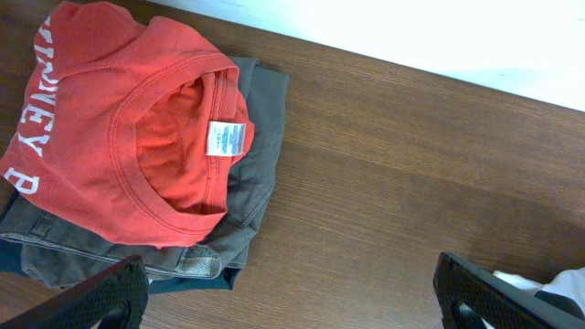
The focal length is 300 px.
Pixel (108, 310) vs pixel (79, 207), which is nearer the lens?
pixel (108, 310)

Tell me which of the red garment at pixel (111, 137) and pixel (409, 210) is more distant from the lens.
pixel (409, 210)

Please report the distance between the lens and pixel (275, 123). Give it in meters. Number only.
0.353

